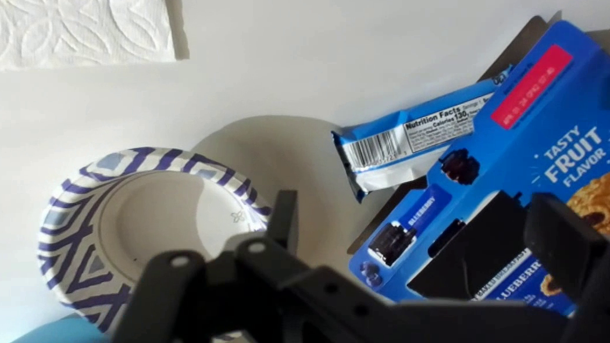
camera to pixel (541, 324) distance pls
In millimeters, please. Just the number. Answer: 88
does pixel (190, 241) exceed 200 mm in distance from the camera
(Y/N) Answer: Y
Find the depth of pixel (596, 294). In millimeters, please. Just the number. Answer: 87
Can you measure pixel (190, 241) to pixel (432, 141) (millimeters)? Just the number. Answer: 178
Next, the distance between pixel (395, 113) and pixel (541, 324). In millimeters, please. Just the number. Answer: 186
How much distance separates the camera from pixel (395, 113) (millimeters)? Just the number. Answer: 261
